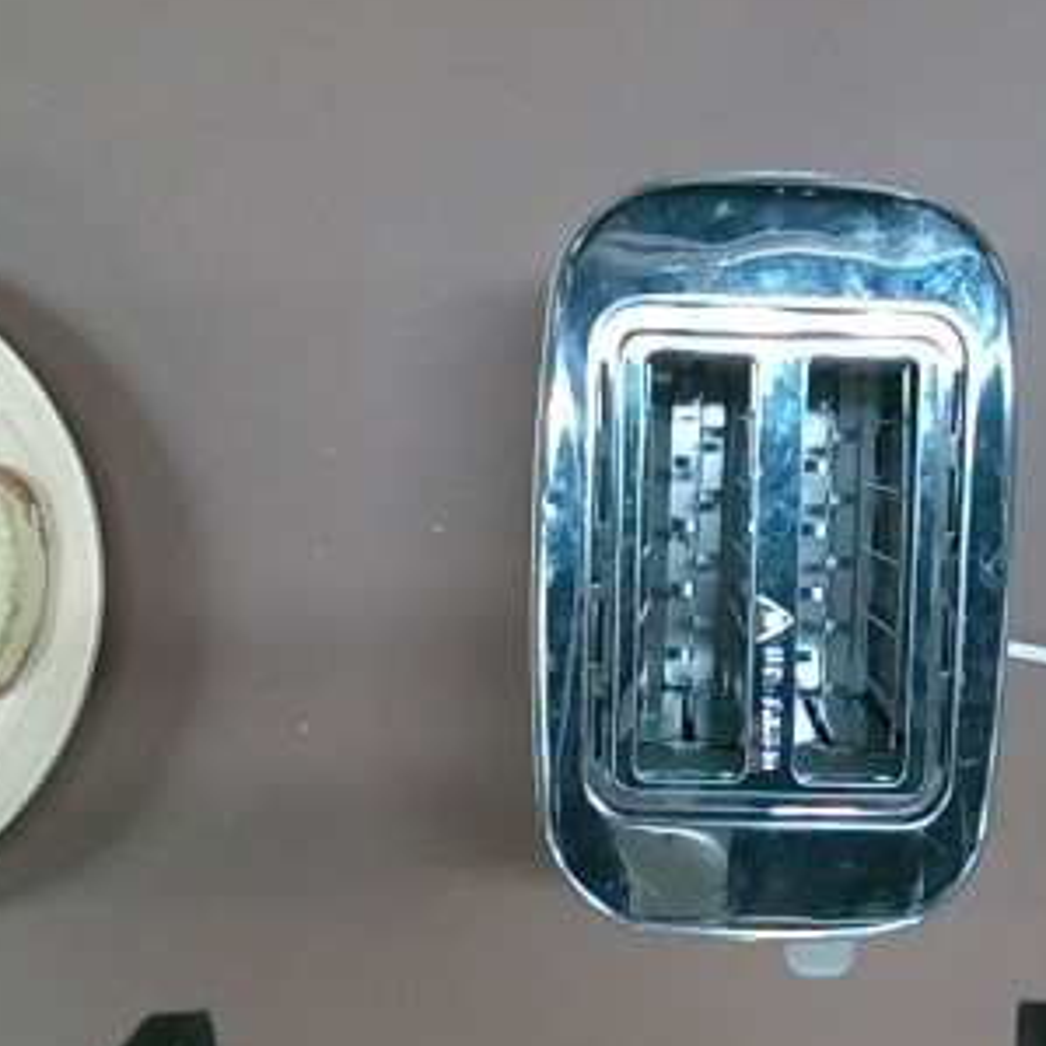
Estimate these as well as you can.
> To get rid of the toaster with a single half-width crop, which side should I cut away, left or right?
right
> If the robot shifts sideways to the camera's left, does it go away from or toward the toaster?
away from
